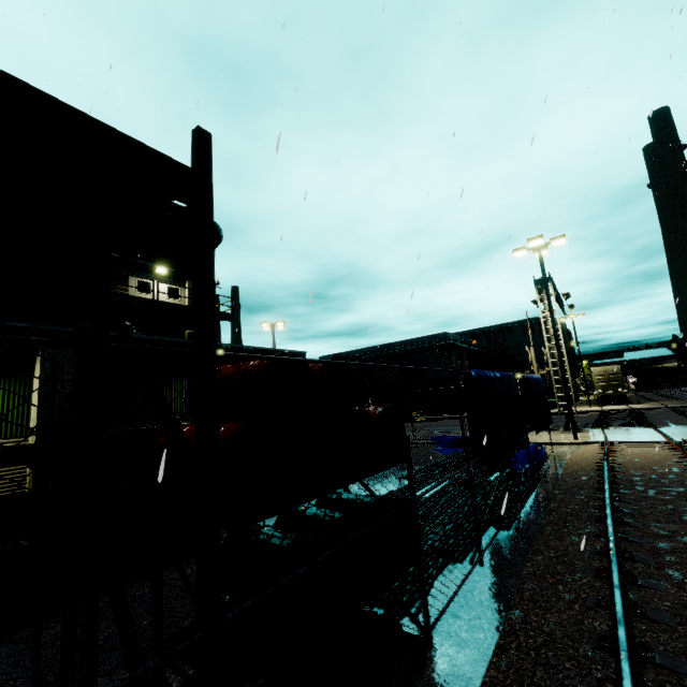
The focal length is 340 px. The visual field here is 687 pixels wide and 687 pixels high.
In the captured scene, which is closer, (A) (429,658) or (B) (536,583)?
(A) (429,658)

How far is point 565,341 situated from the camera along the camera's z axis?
72.7 meters

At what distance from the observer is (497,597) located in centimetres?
466

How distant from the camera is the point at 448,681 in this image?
3.37 meters

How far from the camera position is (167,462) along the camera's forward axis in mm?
2650

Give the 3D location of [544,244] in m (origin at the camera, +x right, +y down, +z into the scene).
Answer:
(10.37, -5.12, 17.70)

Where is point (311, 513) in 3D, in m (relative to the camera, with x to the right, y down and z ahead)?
(-0.34, 1.80, 3.64)

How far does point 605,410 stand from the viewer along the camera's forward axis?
31.3 meters

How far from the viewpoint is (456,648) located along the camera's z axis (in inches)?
149

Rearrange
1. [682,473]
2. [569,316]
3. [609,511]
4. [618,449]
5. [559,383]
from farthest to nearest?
[569,316] → [559,383] → [618,449] → [682,473] → [609,511]

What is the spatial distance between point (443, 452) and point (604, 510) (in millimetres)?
9633

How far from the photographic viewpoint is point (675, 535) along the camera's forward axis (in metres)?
5.68

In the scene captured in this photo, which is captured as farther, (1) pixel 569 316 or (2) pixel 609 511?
(1) pixel 569 316

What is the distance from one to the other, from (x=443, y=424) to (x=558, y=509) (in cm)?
2700

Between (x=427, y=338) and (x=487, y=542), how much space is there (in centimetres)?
4104

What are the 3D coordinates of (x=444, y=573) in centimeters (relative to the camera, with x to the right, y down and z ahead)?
(159, 362, 540)

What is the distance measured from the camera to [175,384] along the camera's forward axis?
1048 cm

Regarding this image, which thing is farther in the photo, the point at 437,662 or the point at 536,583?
the point at 536,583

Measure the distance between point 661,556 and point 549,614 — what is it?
2449mm

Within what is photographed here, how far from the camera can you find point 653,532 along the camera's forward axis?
19.1 ft

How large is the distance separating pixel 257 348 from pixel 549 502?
33.1ft

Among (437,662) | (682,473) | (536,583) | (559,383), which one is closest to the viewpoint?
(437,662)

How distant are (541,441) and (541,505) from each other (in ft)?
31.8
